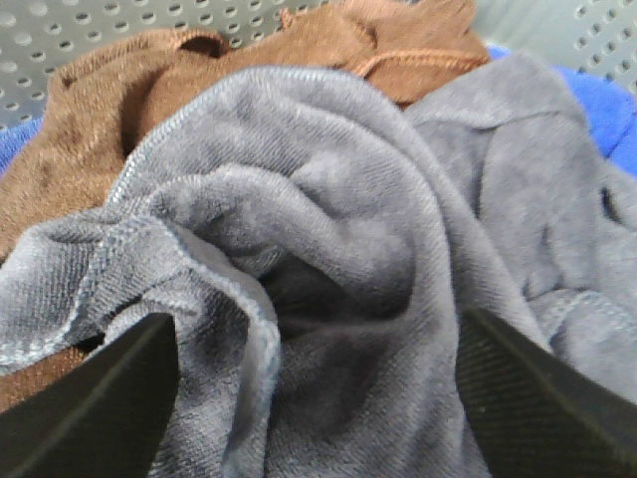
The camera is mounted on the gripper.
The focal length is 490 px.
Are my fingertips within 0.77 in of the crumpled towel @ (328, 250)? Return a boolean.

False

